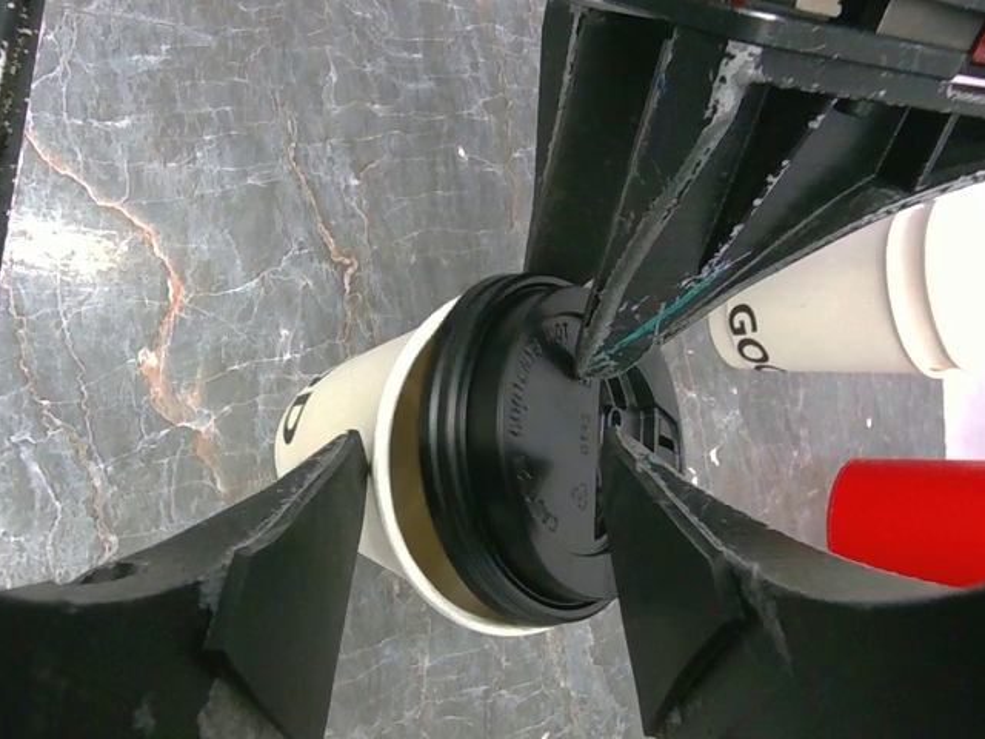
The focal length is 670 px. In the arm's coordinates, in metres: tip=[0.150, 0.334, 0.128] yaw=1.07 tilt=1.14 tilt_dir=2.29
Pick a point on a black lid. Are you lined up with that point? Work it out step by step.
Black lid: at (513, 416)
Spot straight below the gripper: (482, 446)
Error right in the picture ~ 0.006 m
Error up in the picture ~ 0.007 m
Picture right, in the arm's axes = (cos(yaw), sin(yaw)) = (cos(1.07), sin(1.07)) = (0.480, 0.877)
Picture up, in the arm's axes = (-sin(yaw), cos(yaw)) = (-0.877, 0.480)
Move = error right * picture right + error up * picture up = 0.006 * (0.480, 0.877) + 0.007 * (-0.877, 0.480) = (-0.003, 0.009) m
New position = tip + move = (0.150, 0.334) + (-0.003, 0.009) = (0.147, 0.343) m
Length of the move = sqrt((-0.003)**2 + 0.009**2) = 0.009 m
Lined up (within 0.02 m)? 0.009 < 0.02, so yes
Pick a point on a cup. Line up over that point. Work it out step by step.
Cup: at (884, 307)
Spot straight below the gripper: (482, 446)
Error right in the picture ~ 0.242 m
Error up in the picture ~ 0.069 m
Picture right, in the arm's axes = (cos(yaw), sin(yaw)) = (cos(1.07), sin(1.07)) = (0.480, 0.877)
Picture up, in the arm's axes = (-sin(yaw), cos(yaw)) = (-0.877, 0.480)
Move = error right * picture right + error up * picture up = 0.242 * (0.480, 0.877) + 0.069 * (-0.877, 0.480) = (0.056, 0.245) m
New position = tip + move = (0.150, 0.334) + (0.056, 0.245) = (0.206, 0.579) m
Length of the move = sqrt(0.056**2 + 0.245**2) = 0.251 m
Lined up already (within 0.02 m)? 0.251 >= 0.02, so no
